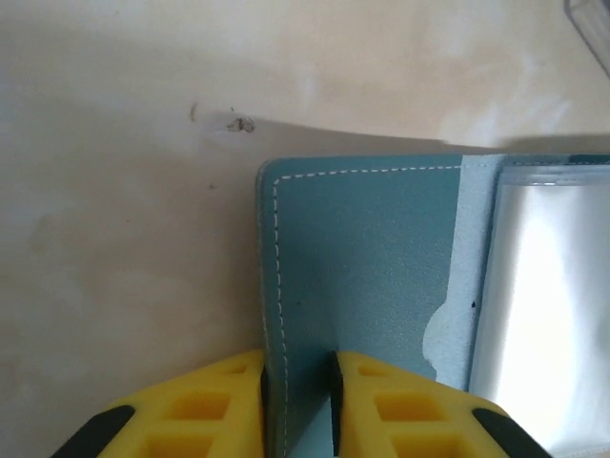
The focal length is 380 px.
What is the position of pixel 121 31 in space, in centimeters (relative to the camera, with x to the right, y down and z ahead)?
(-3.2, -3.6, 6.6)

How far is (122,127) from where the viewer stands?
7.0cm

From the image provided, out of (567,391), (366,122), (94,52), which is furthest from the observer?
(567,391)

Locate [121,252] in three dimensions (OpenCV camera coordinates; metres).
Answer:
(-0.035, 0.004, 0.075)

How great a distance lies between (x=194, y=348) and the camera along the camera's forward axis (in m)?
0.086

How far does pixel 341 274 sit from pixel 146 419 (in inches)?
1.92

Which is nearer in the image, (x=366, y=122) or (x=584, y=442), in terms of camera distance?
(x=366, y=122)

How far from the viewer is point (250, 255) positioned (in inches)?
3.37

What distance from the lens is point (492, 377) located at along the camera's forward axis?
0.369 feet

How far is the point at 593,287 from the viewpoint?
11.2 centimetres

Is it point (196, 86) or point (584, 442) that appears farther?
point (584, 442)

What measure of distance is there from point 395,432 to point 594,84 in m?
0.127

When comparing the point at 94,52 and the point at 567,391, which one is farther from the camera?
the point at 567,391

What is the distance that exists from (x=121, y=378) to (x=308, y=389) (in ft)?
0.136

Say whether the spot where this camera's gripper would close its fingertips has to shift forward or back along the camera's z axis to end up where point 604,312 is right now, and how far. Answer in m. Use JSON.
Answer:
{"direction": "forward", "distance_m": 0.022}

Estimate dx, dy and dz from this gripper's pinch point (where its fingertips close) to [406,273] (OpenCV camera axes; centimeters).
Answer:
(2.7, -2.4, 0.3)

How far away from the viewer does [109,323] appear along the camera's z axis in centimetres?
7.7

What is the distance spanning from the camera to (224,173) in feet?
0.260

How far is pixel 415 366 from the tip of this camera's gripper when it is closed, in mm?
35

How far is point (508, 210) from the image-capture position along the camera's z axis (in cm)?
10.2

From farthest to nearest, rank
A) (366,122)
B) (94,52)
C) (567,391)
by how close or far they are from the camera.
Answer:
(567,391)
(366,122)
(94,52)

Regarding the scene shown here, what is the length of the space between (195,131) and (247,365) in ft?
0.164

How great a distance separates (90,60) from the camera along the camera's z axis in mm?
66

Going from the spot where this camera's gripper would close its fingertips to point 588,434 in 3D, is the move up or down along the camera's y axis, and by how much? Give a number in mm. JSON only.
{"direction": "down", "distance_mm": 36}

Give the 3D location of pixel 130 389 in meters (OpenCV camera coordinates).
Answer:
(-0.037, 0.035, 0.082)

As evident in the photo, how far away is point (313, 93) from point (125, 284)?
0.057 meters
